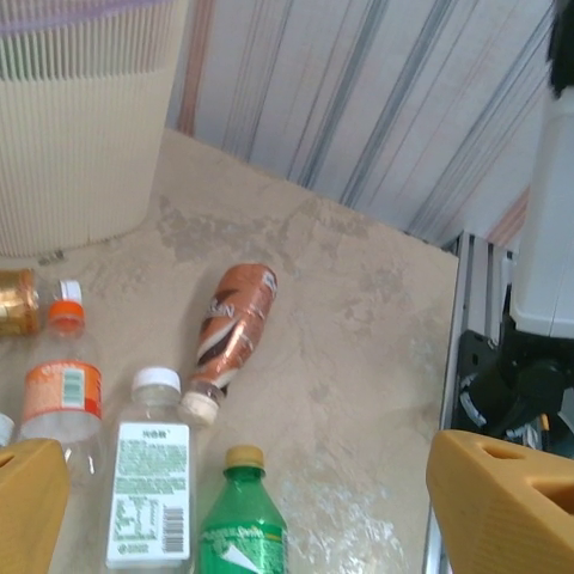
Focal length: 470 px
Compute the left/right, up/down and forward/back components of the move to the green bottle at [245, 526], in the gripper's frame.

The fingertips will meet the green bottle at [245, 526] after a gripper-frame move of 3mm right, 206mm down and 135mm forward.

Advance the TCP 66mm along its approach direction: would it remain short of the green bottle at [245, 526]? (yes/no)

Yes

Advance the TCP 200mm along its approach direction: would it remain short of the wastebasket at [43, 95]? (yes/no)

Yes

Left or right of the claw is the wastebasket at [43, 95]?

To grasp the wastebasket at [43, 95], the jaws have to slide left.

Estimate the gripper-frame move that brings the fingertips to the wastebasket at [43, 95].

The TCP reaches the wastebasket at [43, 95] after a tool-frame translation of 155mm left, 46mm up and 317mm forward.

